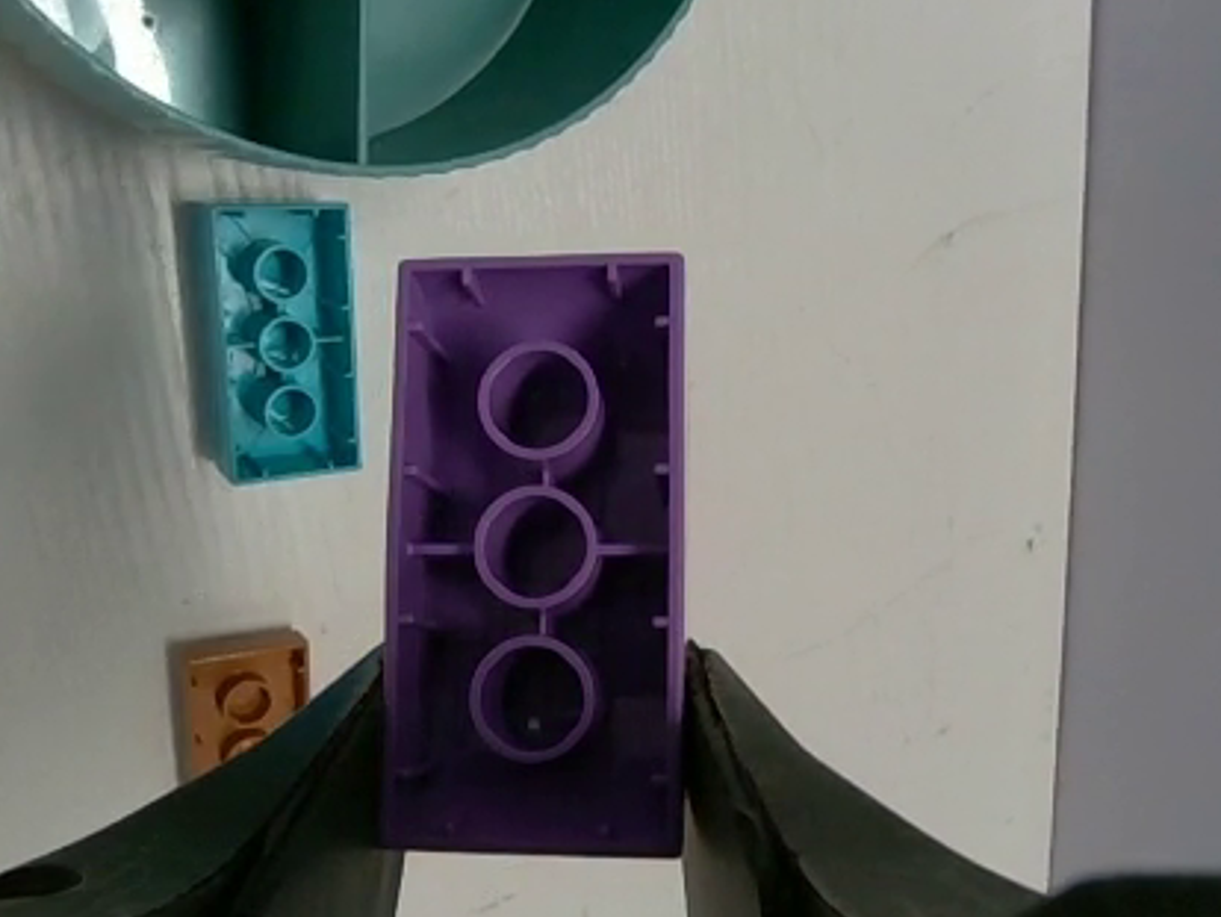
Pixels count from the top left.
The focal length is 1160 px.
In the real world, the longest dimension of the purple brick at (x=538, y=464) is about 63 mm.
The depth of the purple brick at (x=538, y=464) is 122 mm.
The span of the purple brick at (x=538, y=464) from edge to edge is 30 mm.
